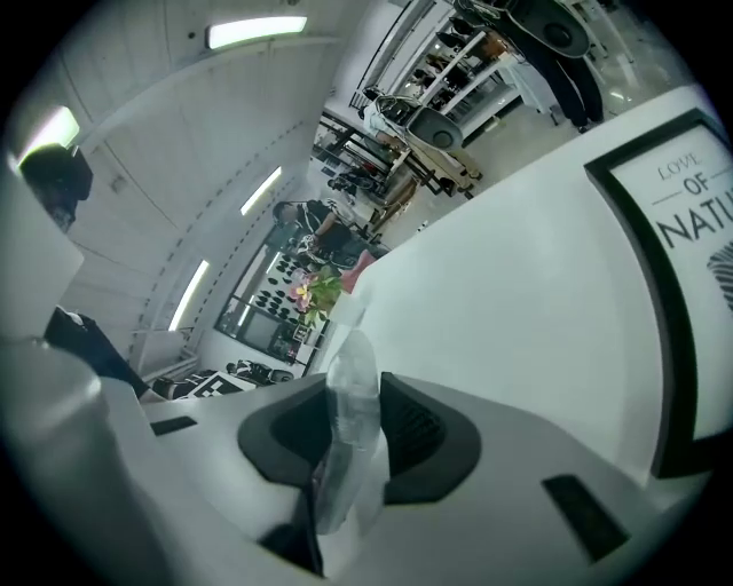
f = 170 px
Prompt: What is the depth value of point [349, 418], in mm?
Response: The camera is 88 mm from point [349, 418].

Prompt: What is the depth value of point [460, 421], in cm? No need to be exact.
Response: Roughly 6 cm from the viewpoint.

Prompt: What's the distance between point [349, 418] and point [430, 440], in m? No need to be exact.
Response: 0.05 m or so.

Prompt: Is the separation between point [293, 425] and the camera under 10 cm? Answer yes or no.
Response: yes

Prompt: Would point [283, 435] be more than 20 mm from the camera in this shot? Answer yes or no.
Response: yes

